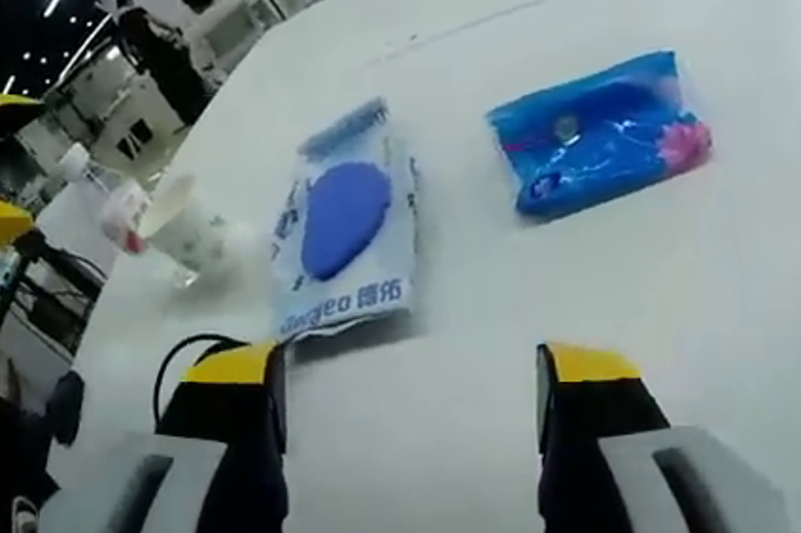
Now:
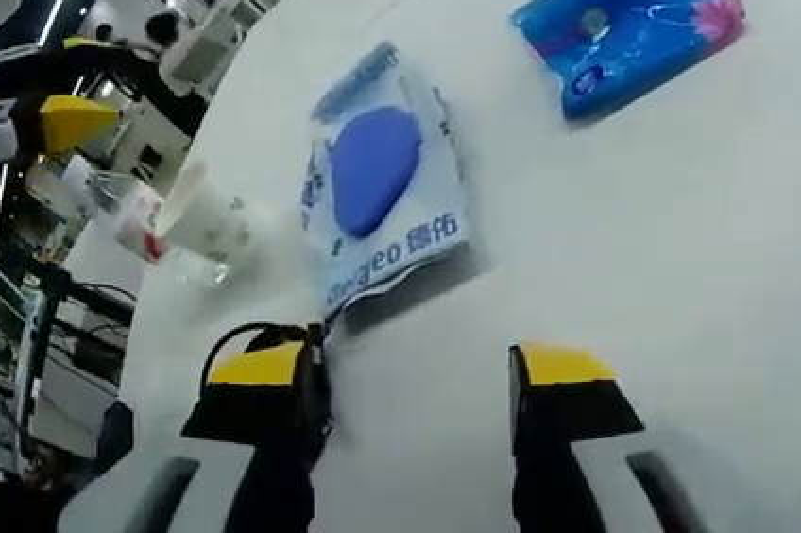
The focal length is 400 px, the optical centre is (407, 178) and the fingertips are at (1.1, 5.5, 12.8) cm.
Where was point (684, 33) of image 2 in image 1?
[647, 154]
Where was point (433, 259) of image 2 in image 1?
[376, 317]
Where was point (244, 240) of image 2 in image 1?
[218, 256]
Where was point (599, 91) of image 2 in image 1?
[553, 197]
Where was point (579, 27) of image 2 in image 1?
[551, 131]
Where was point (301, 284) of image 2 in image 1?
[263, 306]
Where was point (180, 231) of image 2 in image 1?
[161, 237]
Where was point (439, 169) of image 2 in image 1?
[398, 236]
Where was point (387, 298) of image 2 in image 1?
[333, 340]
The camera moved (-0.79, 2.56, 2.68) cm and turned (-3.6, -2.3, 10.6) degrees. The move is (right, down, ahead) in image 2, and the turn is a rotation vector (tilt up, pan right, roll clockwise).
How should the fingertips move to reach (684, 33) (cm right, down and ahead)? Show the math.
In image 1: (647, 154)
Lens distortion: too large to triangulate
Depth by eye ~ 16.9 cm
Right of the camera ~ 15.1 cm
Down from the camera ~ -7.9 cm
Offset = (right, down, depth) - fingertips = (15.1, -7.9, 16.9) - (1.1, 5.5, 12.8) = (14.0, -13.4, 4.1) cm
Would the fingertips close on that exact spot? no
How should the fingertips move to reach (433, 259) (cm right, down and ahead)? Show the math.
In image 1: (376, 317)
Lens distortion: too large to triangulate
Depth by eye ~ 19.0 cm
Right of the camera = (x - centre x) * depth / focal length = (433 - 407) * 19.0 / 400 = 1.2 cm
Down from the camera = (y - centre y) * depth / focal length = (259 - 178) * 19.0 / 400 = 3.8 cm
Offset = (right, down, depth) - fingertips = (1.2, 3.8, 19.0) - (1.1, 5.5, 12.8) = (0.1, -1.7, 6.2) cm
Would the fingertips close on that exact spot? no
